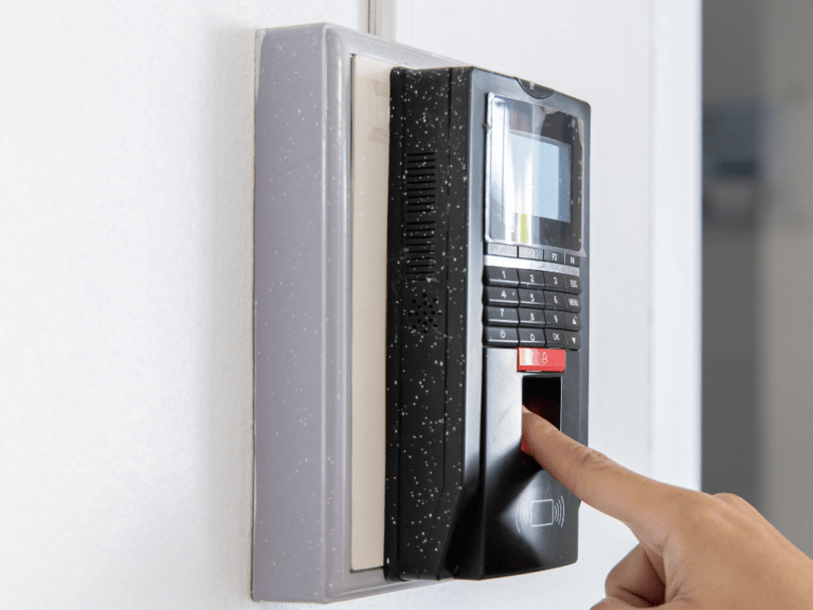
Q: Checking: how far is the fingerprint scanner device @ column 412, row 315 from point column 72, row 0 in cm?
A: 15.4 cm
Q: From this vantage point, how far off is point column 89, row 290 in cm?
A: 40.9 cm
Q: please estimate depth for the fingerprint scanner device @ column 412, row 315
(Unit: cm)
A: 47.1 cm
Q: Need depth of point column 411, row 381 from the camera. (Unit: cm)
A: 47.0 cm
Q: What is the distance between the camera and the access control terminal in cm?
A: 46.7 cm
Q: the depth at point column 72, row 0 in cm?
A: 40.4 cm
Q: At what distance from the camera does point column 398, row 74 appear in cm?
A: 47.3 cm
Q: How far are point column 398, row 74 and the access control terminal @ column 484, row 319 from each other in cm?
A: 9.4 cm
